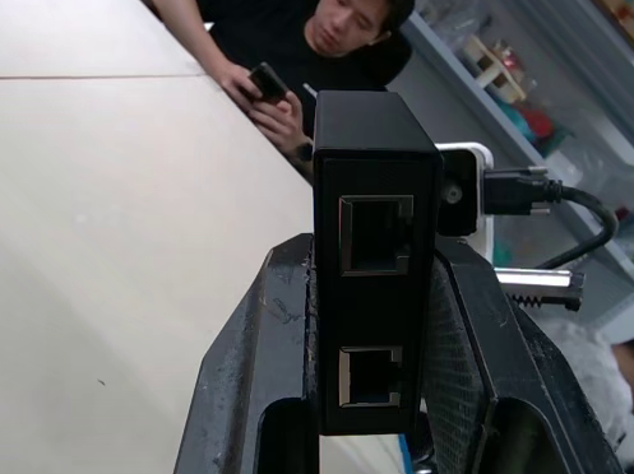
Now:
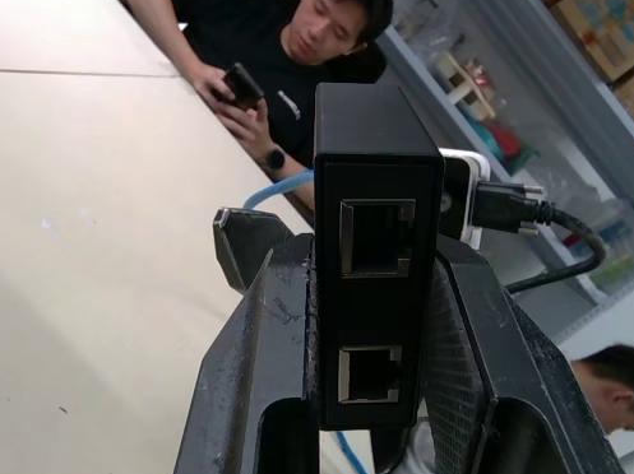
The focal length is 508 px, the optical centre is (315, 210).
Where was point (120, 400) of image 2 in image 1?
[156, 379]
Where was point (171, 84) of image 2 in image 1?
[198, 83]
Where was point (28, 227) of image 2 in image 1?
[67, 222]
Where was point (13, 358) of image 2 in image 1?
[58, 340]
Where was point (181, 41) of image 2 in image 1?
[207, 40]
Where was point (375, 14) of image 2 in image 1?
[397, 2]
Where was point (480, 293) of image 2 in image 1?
on the gripper
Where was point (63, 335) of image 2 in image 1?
[102, 320]
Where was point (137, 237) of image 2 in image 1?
[168, 230]
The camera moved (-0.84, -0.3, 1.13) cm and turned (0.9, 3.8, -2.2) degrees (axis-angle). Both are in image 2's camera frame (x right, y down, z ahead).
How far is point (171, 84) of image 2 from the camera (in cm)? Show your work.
Match in image 1: (198, 83)
Lens distortion: small
With the camera's turn undone = (198, 83) rotated by (-0.9, -3.8, 2.2) degrees = (167, 84)
Shift in x = 167 - 171 = -4 px, too small to triangulate
Depth ~ 66.0 cm
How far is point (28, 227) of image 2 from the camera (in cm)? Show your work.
Match in image 1: (67, 222)
Lens distortion: small
With the camera's turn undone = (67, 222) rotated by (-0.9, -3.8, 2.2) degrees = (23, 220)
Shift in y = 220 - 227 = -7 px, too small to triangulate
Depth ~ 23.7 cm
